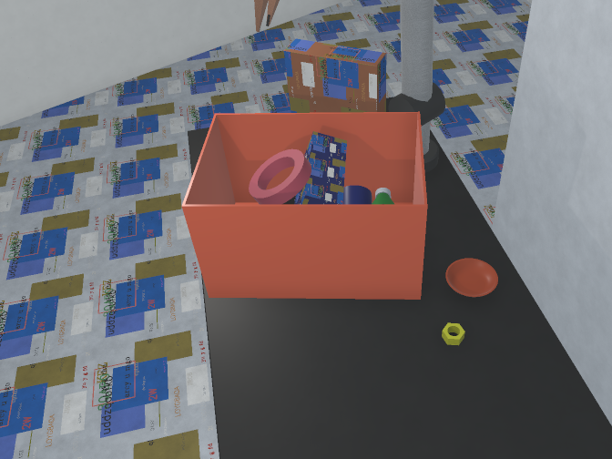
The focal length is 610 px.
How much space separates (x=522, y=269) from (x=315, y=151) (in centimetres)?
100.3

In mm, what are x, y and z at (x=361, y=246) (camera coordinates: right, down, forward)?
(90, 27, 991)

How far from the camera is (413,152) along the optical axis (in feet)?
3.819

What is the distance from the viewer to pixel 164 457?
1814 millimetres

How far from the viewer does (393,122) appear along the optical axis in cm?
112.2

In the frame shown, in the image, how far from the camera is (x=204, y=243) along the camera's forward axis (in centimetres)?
101.9

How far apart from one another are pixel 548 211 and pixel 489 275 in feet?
1.956

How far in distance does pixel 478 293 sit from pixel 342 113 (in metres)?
0.407

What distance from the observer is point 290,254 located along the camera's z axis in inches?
40.13

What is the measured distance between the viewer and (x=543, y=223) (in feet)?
5.310

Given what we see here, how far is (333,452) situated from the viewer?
881 mm

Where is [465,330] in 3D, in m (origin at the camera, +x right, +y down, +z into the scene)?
(0.269, 0.169, 1.014)

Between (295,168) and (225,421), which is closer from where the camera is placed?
(225,421)

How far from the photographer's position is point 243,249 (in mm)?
1020

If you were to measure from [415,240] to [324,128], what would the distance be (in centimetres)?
30.5

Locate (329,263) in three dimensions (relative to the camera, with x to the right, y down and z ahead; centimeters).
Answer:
(3.9, 5.7, 102.6)

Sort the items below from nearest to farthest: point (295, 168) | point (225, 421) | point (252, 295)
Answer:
point (225, 421), point (295, 168), point (252, 295)

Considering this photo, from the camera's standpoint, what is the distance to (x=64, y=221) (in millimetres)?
2621

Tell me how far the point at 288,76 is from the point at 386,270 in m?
0.458

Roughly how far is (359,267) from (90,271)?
5.400ft

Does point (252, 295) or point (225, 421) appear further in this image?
point (252, 295)

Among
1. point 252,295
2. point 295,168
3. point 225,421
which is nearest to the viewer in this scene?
point 225,421
